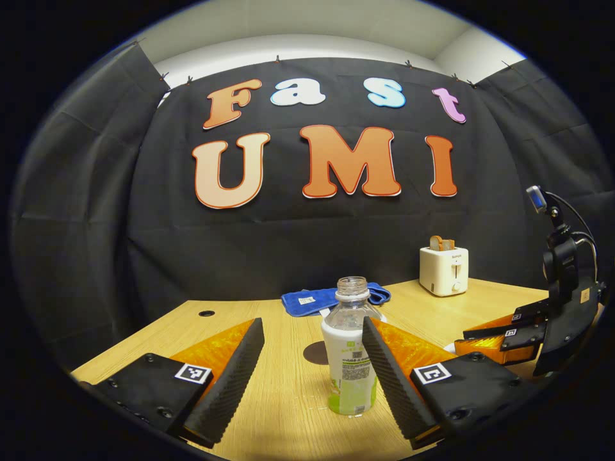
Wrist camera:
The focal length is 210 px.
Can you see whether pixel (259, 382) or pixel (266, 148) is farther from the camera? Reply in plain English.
Pixel (266, 148) is the farther one.
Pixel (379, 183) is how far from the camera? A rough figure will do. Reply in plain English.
Depth: 66 cm.
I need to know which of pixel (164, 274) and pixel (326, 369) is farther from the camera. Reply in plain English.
Pixel (164, 274) is more distant.
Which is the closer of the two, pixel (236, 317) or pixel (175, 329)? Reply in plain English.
Pixel (175, 329) is in front.
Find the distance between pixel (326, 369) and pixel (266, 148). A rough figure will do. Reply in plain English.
About 72 cm, straight-line.
